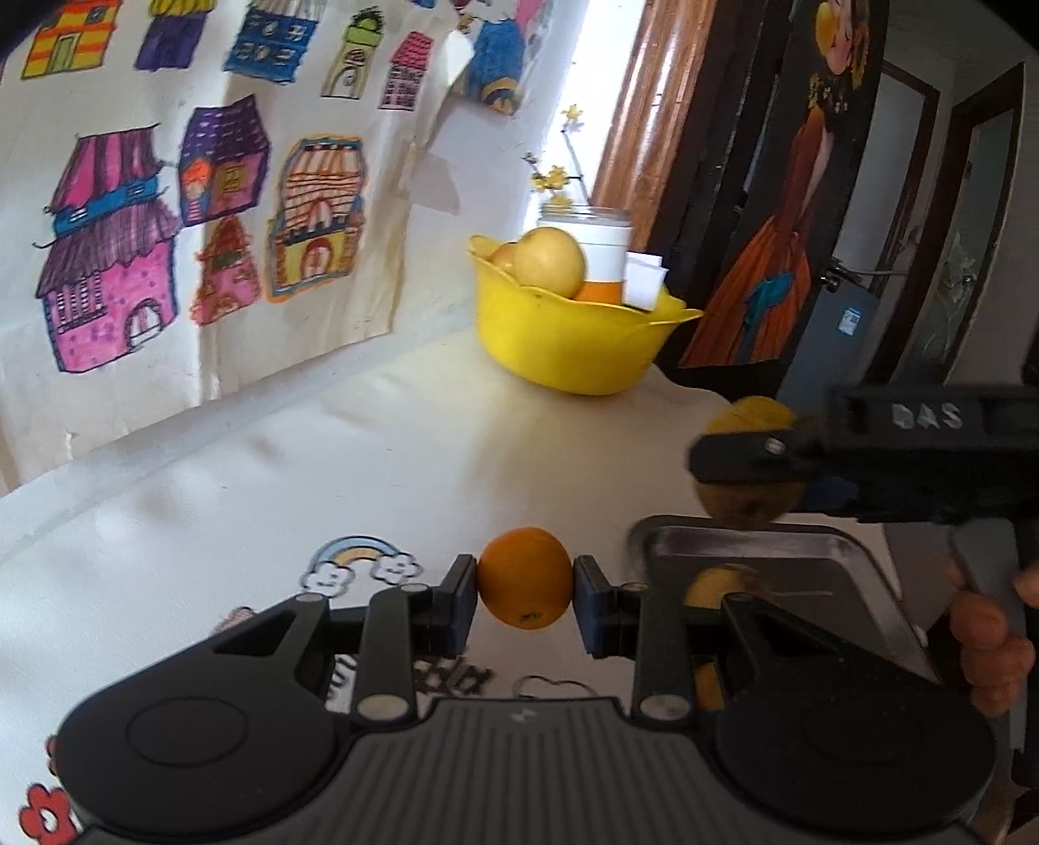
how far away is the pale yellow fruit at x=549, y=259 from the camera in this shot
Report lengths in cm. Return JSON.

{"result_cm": 32.2}

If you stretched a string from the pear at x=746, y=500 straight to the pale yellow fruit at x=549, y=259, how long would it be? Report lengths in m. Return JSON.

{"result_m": 0.227}

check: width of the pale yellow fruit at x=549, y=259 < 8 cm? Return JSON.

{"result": true}

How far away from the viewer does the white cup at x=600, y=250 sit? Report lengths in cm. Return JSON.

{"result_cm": 35.9}

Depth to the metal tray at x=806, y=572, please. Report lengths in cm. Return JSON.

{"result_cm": 28.0}

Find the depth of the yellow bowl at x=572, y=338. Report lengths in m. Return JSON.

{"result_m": 0.360}

